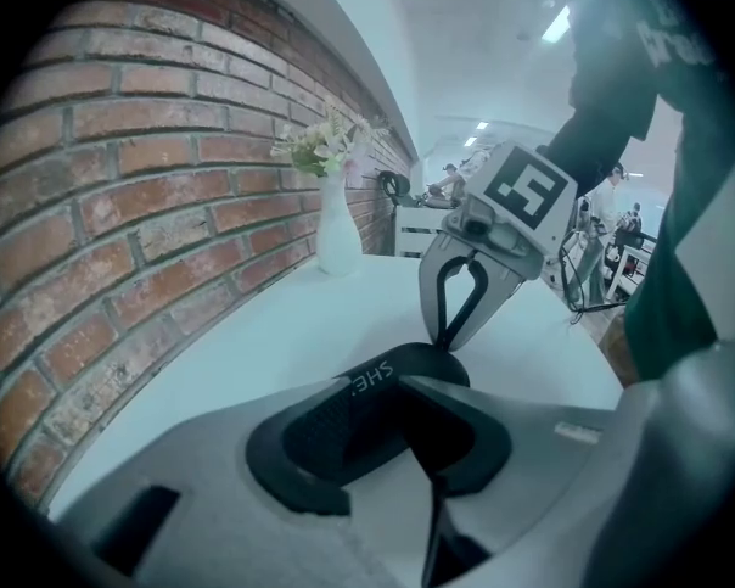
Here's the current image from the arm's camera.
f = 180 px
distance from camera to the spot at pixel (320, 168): 25.2 centimeters.
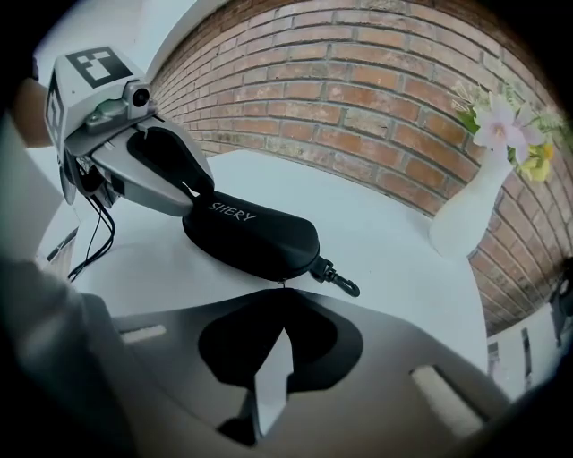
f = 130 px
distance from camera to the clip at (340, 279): 13.8 centimeters.
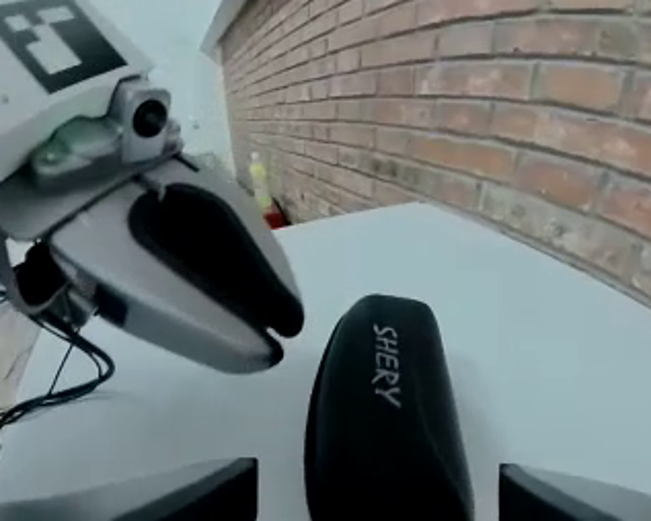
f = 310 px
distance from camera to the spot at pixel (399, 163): 62.3 centimeters.
